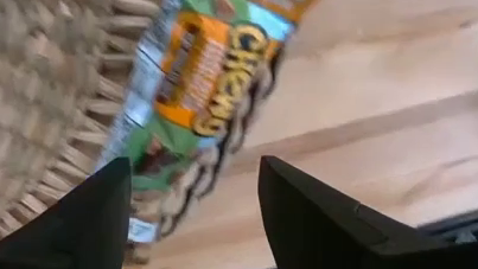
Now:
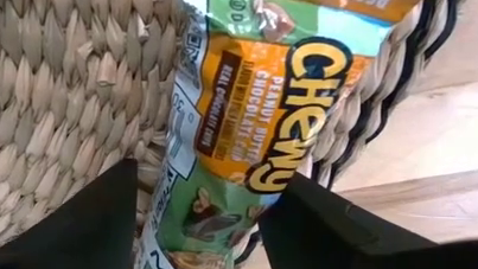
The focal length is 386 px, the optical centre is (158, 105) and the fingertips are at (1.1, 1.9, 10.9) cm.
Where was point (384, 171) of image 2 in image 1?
[284, 124]
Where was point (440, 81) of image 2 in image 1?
[313, 43]
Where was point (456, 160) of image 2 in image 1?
[337, 112]
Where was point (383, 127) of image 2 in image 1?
[273, 83]
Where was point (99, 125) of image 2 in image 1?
[41, 95]
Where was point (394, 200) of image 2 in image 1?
[300, 152]
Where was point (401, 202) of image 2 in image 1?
[307, 153]
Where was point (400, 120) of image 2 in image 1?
[288, 78]
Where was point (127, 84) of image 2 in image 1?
[60, 58]
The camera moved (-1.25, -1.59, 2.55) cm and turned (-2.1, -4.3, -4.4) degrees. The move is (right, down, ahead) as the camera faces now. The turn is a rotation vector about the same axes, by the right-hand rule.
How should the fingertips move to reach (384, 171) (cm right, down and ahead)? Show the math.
In image 1: (284, 124)
Lens distortion: small
Without the rotation = (284, 124) rotated by (2.1, 4.3, 4.4) degrees = (315, 121)
Parallax in x = 315 - 384 = -69 px
Pixels from centre = 315 - 158 = 157 px
Depth = (focal length · move right - pixels from centre · move ahead) / parallax = (386 · (-1.25) - 157 · 2.55) / (-69) = (-482.5 - 400.35) / (-69) = -882.85 / (-69) = 12.8 cm
Right of the camera = (x - centre x) · depth / focal length = (384 - 158) · 12.8 / 386 = 7.5 cm
Down from the camera = (y - centre y) · depth / focal length = (171 - 105) · 12.8 / 386 = 2.2 cm
From the fingertips = (right, down, depth) - fingertips = (7.5, 2.2, 12.8) - (1.1, 1.9, 10.9) = (6.4, 0.3, 1.9) cm
Is that point where the fingertips would close? no
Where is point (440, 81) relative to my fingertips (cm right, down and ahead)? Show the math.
In image 1: (313, 43)
Lens distortion: small
Without the rotation = (313, 43) rotated by (2.1, 4.3, 4.4) degrees = (354, 40)
Parallax in x = 354 - 440 = -86 px
Pixels from centre = 354 - 158 = 196 px
Depth = (focal length · move right - pixels from centre · move ahead) / parallax = (386 · (-1.25) - 196 · 2.55) / (-86) = (-482.5 - 499.8) / (-86) = -982.3 / (-86) = 11.4 cm
Right of the camera = (x - centre x) · depth / focal length = (440 - 158) · 11.4 / 386 = 8.3 cm
Down from the camera = (y - centre y) · depth / focal length = (81 - 105) · 11.4 / 386 = -0.7 cm
From the fingertips = (right, down, depth) - fingertips = (8.3, -0.7, 11.4) - (1.1, 1.9, 10.9) = (7.2, -2.6, 0.5) cm
Is that point where the fingertips would close? no
